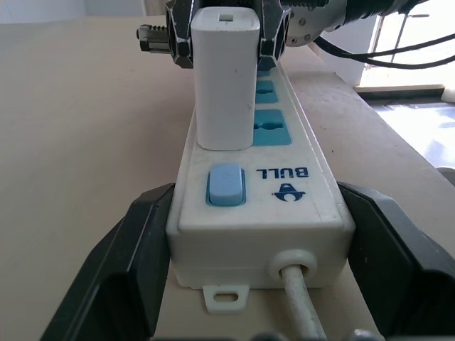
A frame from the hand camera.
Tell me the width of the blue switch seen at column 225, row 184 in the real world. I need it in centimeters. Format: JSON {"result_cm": 1.2}
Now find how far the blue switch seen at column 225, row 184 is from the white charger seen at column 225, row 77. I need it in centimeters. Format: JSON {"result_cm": 3.6}
